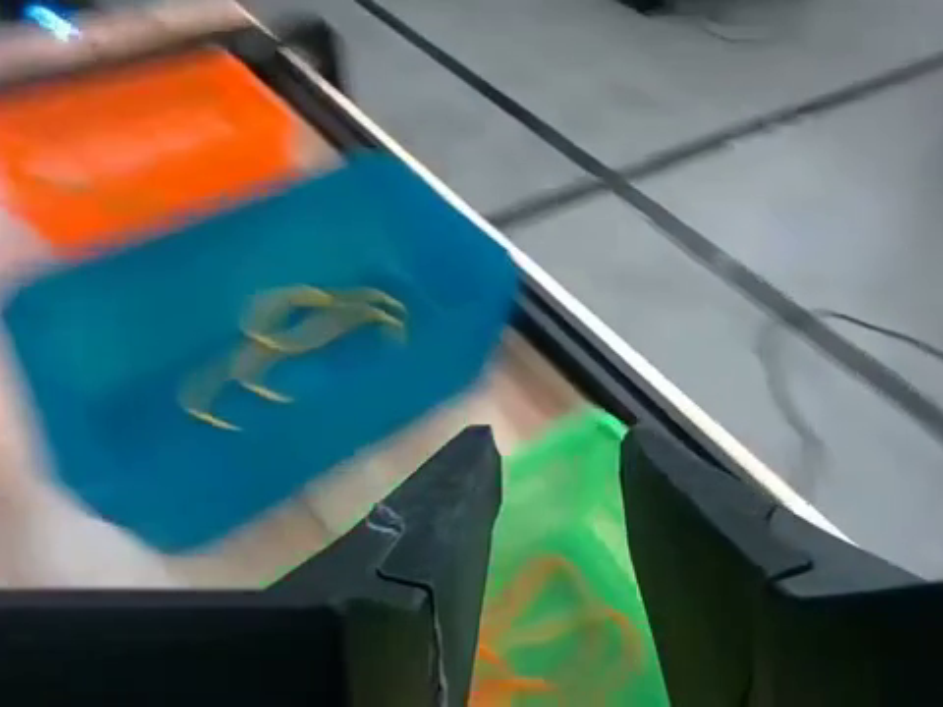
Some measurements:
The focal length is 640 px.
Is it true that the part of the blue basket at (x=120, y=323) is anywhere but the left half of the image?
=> no
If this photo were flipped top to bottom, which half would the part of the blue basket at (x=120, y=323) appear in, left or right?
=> left
